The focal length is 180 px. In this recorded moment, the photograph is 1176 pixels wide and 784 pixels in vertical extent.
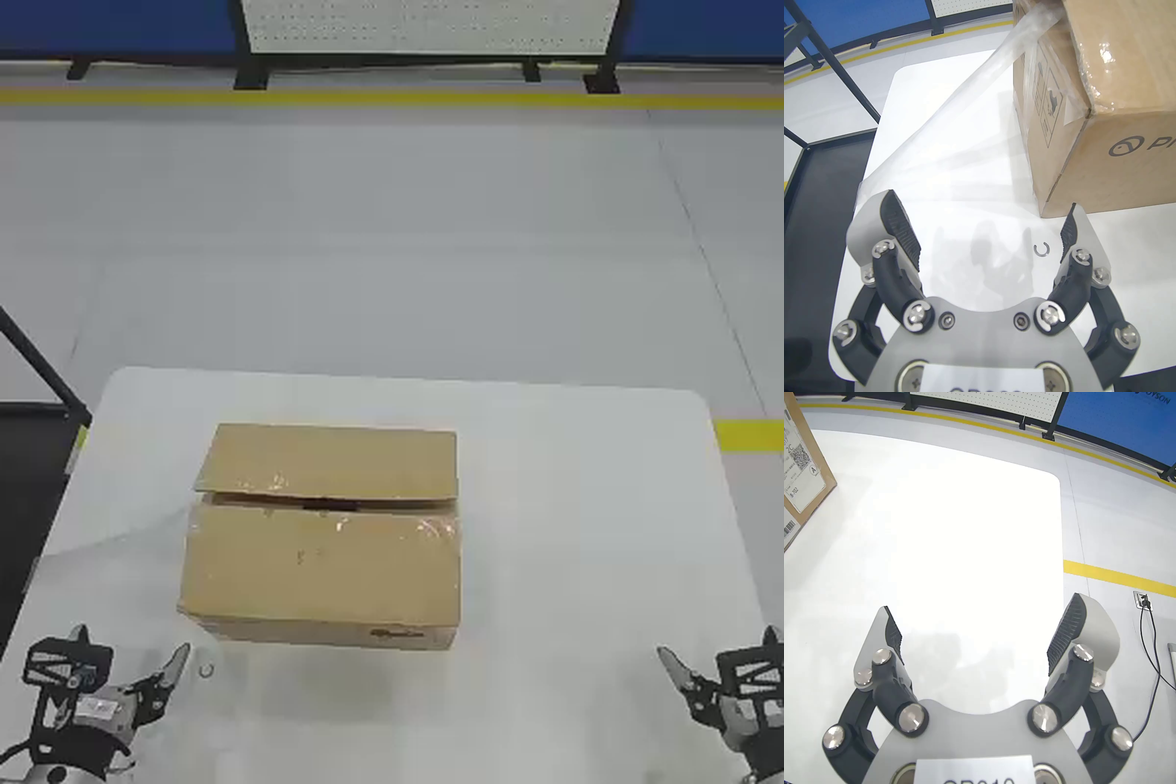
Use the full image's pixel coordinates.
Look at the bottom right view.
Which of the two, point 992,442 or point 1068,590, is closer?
point 1068,590

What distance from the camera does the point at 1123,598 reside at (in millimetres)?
1008

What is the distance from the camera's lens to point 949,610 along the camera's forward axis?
0.779ft

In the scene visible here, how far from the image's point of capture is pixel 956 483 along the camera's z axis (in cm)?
34.1

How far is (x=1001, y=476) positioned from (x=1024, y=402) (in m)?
2.094

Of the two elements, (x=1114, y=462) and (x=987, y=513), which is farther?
(x=1114, y=462)

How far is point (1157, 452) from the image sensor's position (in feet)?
5.526

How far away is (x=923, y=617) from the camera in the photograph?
0.232 m

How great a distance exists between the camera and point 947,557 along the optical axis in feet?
0.888

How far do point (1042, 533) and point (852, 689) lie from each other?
13.31 inches

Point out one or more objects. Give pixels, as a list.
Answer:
- black cable (1158, 668)

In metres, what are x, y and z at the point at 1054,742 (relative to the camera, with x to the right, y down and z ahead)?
(0.022, 0.046, 0.051)

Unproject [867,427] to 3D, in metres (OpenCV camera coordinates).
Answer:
(-1.036, -1.476, 1.553)

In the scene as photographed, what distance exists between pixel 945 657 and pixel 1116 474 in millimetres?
2351

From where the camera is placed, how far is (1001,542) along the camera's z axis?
29.0cm

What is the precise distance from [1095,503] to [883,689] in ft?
5.894

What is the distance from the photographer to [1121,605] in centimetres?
98.6

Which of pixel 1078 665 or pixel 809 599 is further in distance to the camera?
pixel 809 599
